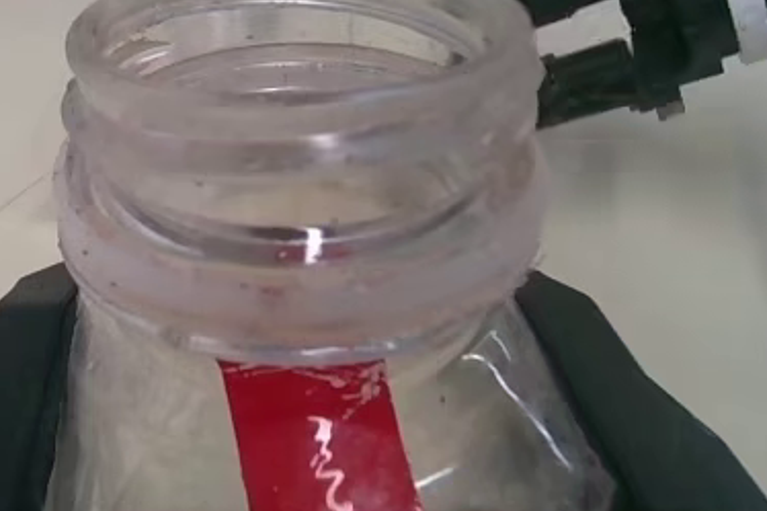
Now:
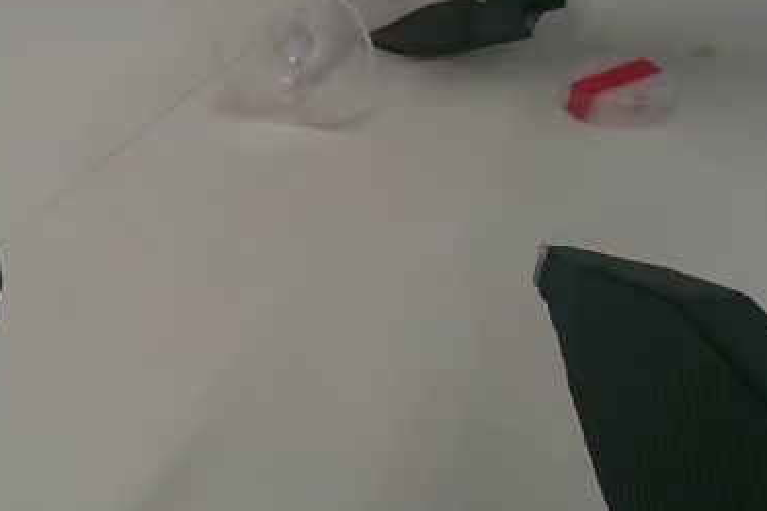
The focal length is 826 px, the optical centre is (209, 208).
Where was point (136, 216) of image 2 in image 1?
out of view
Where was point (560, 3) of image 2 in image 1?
moved
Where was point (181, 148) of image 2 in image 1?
[6, 257]
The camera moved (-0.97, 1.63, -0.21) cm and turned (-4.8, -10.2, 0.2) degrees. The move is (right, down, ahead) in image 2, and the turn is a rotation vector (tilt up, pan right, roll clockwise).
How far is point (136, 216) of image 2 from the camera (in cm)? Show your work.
Same point in image 1: out of view, so can't triangulate
Depth ≈ 31.2 cm
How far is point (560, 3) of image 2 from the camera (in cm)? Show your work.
Same point in image 1: it moved, so can't triangulate
Depth ≈ 31.5 cm
